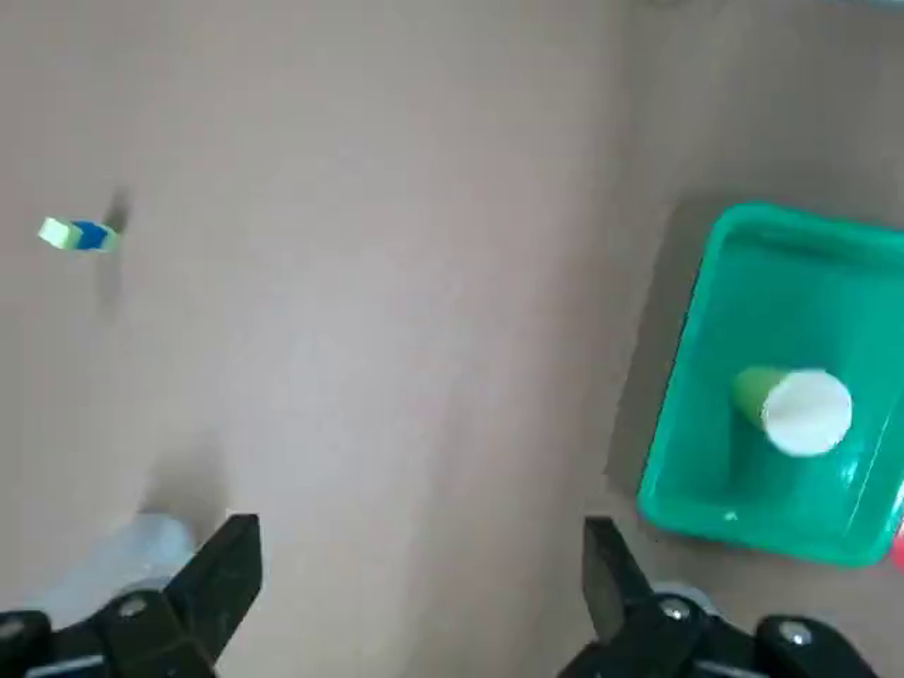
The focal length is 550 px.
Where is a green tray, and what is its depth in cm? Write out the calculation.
Pixel: (762, 520)
Opposite edges: (760, 550), (830, 218)
Span in the image = √((830 - 760)² + (550 - 218)²) = 339 px
Actual span ≈ 33.7 cm
Depth = focal length · actual span / span in the image = 550 · 33.7 / 339 = 54.7 cm
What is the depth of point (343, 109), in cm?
54.0
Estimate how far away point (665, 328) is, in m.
0.56
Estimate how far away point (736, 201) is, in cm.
53.6
